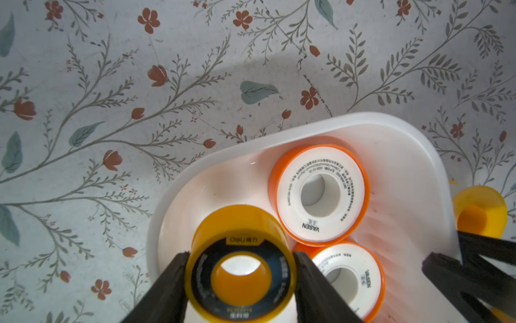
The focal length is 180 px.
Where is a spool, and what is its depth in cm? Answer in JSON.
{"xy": [260, 285], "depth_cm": 8.6}
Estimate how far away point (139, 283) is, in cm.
15.5
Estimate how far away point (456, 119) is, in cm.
15.8
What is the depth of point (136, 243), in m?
0.153
